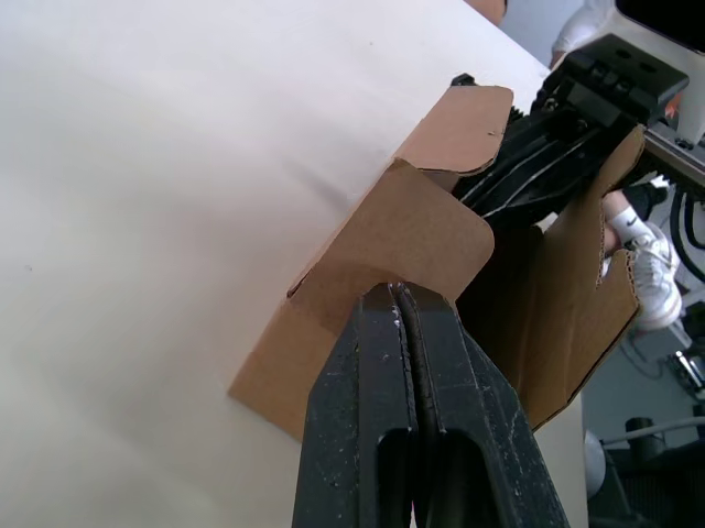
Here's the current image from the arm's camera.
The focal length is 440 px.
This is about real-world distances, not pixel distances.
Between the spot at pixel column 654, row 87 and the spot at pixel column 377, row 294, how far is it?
Straight line: 12.5 cm.

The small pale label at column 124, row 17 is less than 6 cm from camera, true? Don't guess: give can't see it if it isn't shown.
can't see it

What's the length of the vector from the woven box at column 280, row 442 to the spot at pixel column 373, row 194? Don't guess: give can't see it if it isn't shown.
can't see it

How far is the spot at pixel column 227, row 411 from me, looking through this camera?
Depth: 13.4 cm.

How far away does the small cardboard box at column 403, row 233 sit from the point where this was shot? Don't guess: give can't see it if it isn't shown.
Close to 10.1 cm.

